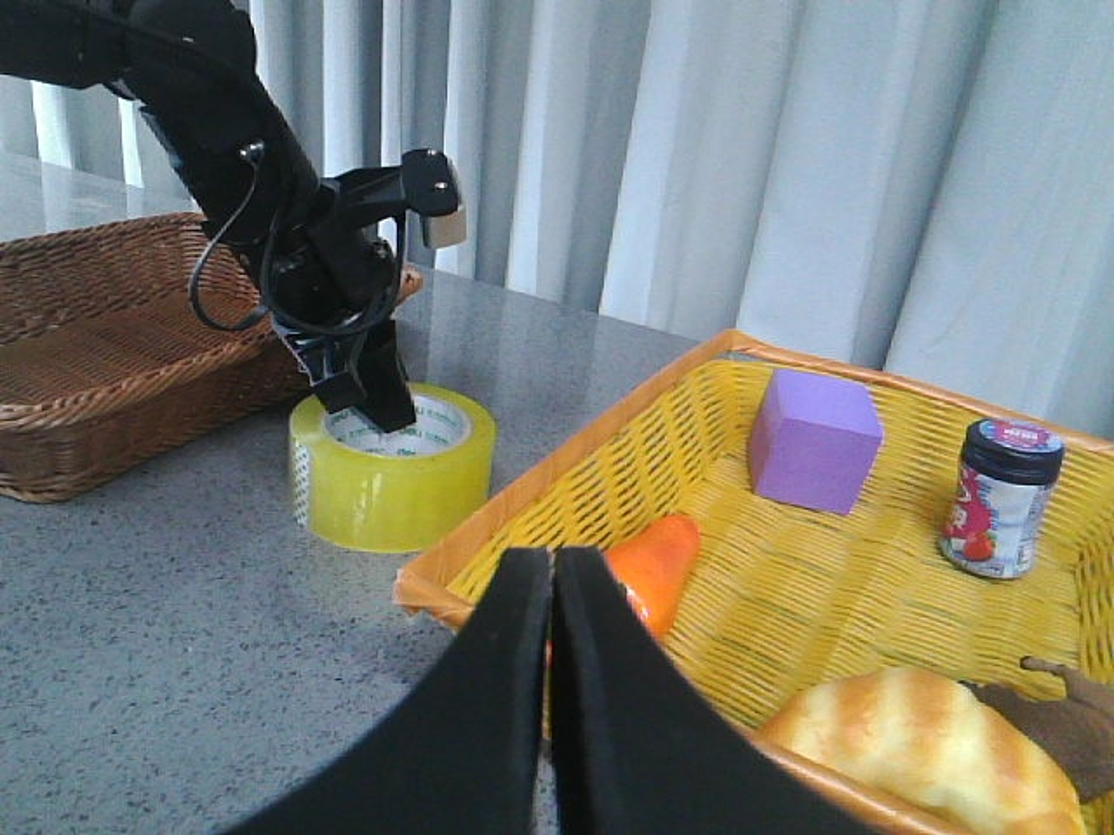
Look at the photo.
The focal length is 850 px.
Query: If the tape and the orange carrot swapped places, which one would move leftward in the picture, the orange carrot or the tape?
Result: the orange carrot
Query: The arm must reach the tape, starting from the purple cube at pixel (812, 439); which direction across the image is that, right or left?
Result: left
